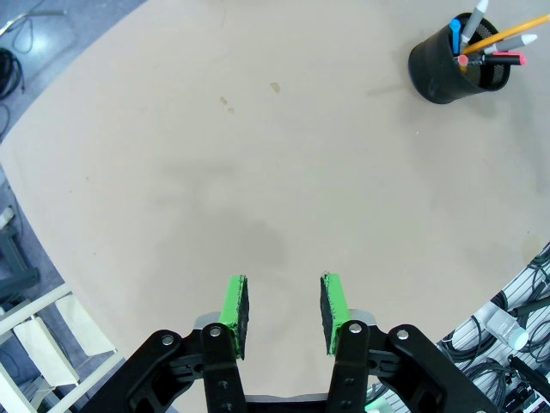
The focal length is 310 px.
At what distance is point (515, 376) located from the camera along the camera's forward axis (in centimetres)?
54.2

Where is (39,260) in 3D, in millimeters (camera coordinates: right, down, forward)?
(-1134, 237, 1192)

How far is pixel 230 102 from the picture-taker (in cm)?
32.2

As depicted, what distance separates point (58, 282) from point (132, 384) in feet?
5.030

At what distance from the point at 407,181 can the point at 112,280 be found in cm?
38.2

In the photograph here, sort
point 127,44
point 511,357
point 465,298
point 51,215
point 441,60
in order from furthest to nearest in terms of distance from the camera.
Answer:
1. point 511,357
2. point 465,298
3. point 51,215
4. point 127,44
5. point 441,60

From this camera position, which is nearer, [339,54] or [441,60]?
[441,60]

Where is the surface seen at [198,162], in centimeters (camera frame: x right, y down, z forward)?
(-8.3, -5.4, 33.2)

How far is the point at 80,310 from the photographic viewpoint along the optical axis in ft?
3.614

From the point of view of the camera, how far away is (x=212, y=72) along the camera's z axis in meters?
0.316

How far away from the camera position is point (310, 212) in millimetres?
344

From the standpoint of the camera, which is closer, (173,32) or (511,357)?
(173,32)

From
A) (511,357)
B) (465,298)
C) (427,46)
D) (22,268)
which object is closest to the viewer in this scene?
(427,46)

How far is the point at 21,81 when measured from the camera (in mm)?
1082

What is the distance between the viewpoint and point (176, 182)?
0.335m

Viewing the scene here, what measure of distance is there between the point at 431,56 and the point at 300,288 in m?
0.297

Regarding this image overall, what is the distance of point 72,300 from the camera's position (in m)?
1.093

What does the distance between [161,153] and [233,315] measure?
0.259 metres

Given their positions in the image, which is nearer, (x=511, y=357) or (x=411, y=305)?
(x=411, y=305)

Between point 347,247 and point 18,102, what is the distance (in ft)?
5.443

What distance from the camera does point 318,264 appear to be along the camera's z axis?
1.163ft

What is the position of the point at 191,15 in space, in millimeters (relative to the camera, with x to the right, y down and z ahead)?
(-96, -226, 302)

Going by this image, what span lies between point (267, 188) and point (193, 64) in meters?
0.163
